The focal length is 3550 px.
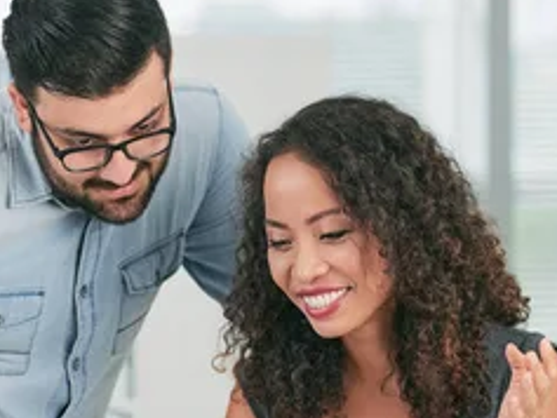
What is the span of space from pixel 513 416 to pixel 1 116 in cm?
74

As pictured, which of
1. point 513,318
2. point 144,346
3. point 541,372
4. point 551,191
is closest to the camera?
point 541,372

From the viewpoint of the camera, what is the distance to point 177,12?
28.6 ft

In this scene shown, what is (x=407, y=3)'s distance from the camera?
29.2ft

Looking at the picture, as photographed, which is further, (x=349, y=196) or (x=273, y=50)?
(x=273, y=50)

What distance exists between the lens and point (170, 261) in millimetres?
4422

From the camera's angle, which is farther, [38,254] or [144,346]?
[144,346]

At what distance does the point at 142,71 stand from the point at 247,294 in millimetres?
490

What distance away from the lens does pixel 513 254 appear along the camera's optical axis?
9.00 m

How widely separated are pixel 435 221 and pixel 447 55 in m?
4.69

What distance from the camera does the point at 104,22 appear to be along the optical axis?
388cm

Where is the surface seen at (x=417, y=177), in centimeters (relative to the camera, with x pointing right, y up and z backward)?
(17, 4, -428)

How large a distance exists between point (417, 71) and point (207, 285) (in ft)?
14.3

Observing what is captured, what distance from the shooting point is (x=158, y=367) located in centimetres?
642

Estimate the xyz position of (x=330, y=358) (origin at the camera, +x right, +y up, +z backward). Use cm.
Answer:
(6, -18, -432)

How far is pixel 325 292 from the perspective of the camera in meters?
4.12

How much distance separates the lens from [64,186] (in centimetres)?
404

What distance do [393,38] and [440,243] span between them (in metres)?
4.64

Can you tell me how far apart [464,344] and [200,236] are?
0.41 m

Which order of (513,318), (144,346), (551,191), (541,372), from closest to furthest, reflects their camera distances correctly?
1. (541,372)
2. (513,318)
3. (144,346)
4. (551,191)

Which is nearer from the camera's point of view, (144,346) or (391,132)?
(391,132)

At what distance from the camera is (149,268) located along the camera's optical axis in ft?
14.2

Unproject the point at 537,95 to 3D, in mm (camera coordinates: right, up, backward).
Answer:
(653, 288, -8974)
